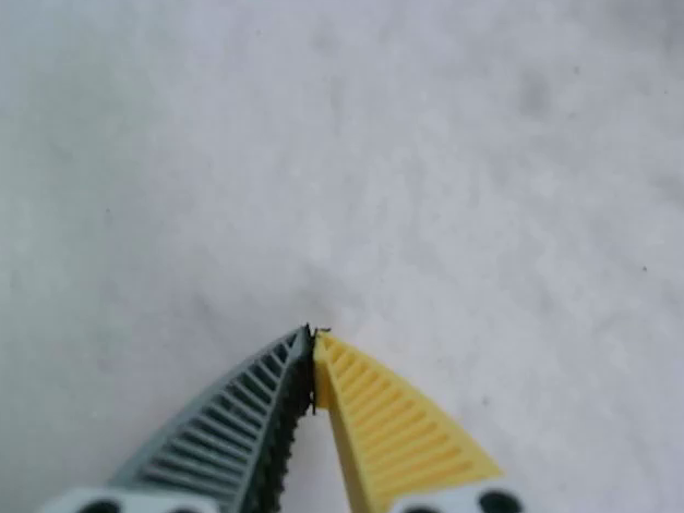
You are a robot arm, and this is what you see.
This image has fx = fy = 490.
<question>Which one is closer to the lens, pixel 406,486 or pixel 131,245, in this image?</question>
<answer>Pixel 406,486.</answer>
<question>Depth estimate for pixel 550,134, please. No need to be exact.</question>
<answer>About 6 inches.</answer>
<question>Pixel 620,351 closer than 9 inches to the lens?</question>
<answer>Yep.</answer>
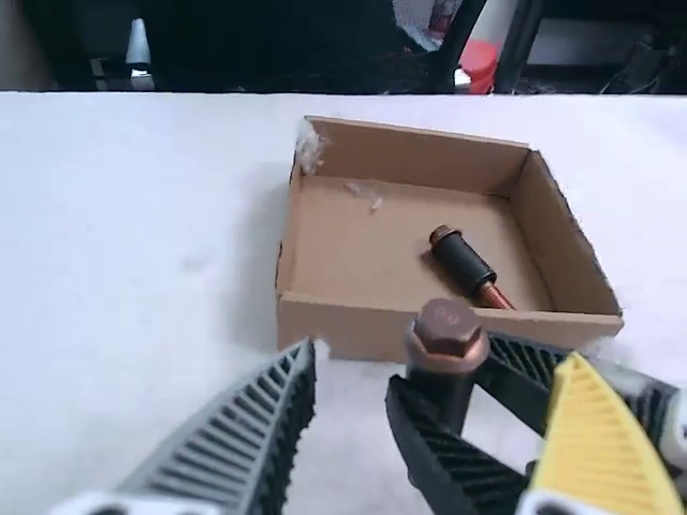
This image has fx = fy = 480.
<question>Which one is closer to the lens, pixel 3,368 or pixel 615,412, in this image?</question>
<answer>Pixel 615,412.</answer>
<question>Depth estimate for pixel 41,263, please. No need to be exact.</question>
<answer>About 10 inches.</answer>
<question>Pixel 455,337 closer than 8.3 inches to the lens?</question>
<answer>Yep.</answer>
